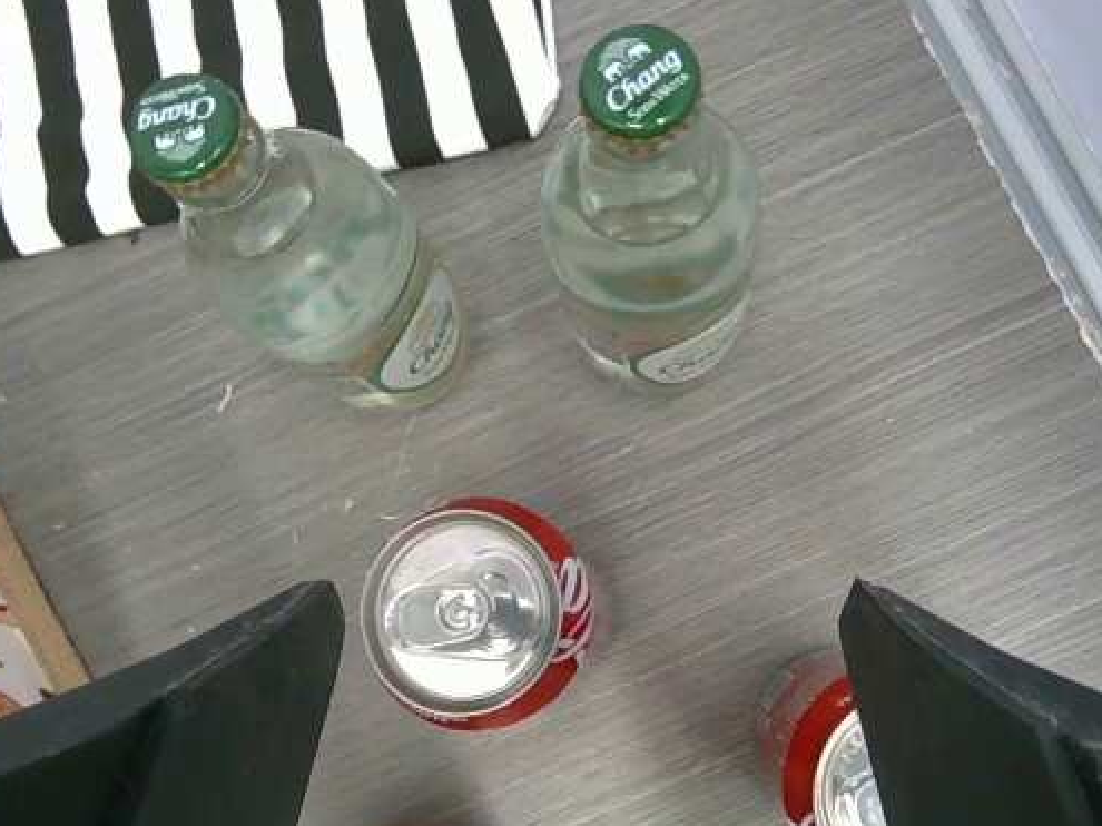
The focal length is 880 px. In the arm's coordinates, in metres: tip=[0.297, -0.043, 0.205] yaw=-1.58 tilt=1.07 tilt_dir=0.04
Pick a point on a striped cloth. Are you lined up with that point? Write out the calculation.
Striped cloth: at (417, 56)
Where the gripper would land if lowered straight down: (644, 640)
Error right in the picture ≈ -0.091 m
Error up in the picture ≈ 0.241 m
Picture right, in the arm's axes = (cos(yaw), sin(yaw)) = (cos(-1.58), sin(-1.58)) = (-0.009, -1.000)
Picture up, in the arm's axes = (-sin(yaw), cos(yaw)) = (1.000, -0.009)
Move = error right × picture right + error up × picture up = -0.091 × (-0.009, -1.000) + 0.241 × (1.000, -0.009) = (0.242, 0.089) m
New position = tip + move = (0.297, -0.043) + (0.242, 0.089) = (0.539, 0.046) m
Distance to move = √(0.242² + 0.089²) = 0.258 m
Lined up (within 0.02 m)? 0.258 ≥ 0.02, so no
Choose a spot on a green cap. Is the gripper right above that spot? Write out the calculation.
Green cap: at (640, 87)
Where the gripper would land if lowered straight down: (644, 640)
Error right in the picture ≈ 0.009 m
Error up in the picture ≈ 0.111 m
Picture right, in the arm's axes = (cos(yaw), sin(yaw)) = (cos(-1.58), sin(-1.58)) = (-0.009, -1.000)
Picture up, in the arm's axes = (-sin(yaw), cos(yaw)) = (1.000, -0.009)
Move = error right × picture right + error up × picture up = 0.009 × (-0.009, -1.000) + 0.111 × (1.000, -0.009) = (0.111, -0.010) m
New position = tip + move = (0.297, -0.043) + (0.111, -0.010) = (0.408, -0.053) m
Distance to move = √(0.111² + (-0.010)²) = 0.111 m
Lined up (within 0.02 m)? 0.111 ≥ 0.02, so no
